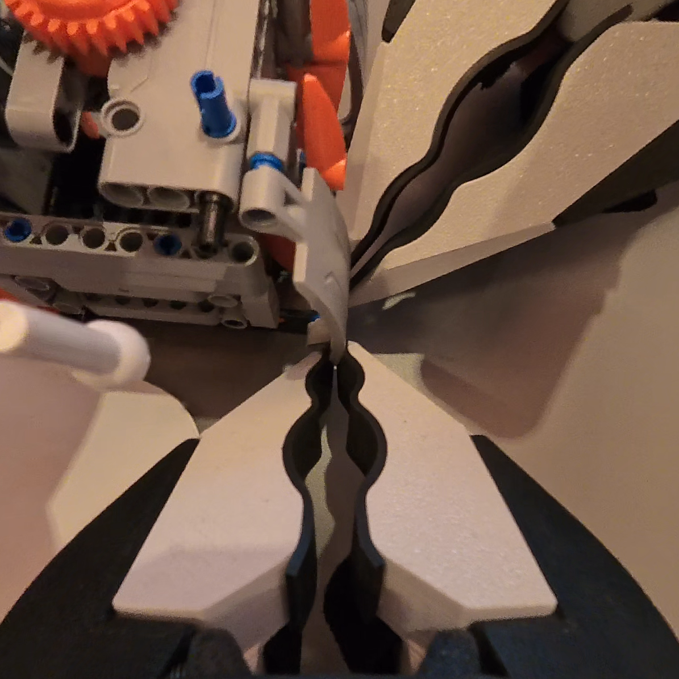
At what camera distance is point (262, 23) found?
0.093 meters

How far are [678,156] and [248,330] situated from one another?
0.131 meters

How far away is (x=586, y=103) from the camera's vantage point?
4.24 inches

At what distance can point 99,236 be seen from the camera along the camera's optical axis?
0.101 meters

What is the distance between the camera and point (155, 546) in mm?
68

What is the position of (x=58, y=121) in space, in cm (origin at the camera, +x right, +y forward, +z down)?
(-4.8, 8.3, -3.6)

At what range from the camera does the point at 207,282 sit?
0.106 metres

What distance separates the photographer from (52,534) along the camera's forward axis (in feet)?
0.461

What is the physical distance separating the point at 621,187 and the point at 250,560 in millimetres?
112

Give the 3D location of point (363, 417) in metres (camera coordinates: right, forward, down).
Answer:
(0.005, 0.100, 0.018)

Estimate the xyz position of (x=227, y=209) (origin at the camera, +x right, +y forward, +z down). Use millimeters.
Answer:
(-20, 84, -22)

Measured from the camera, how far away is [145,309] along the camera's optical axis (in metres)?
0.133

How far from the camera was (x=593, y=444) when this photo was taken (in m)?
0.160

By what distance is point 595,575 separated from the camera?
0.209 ft
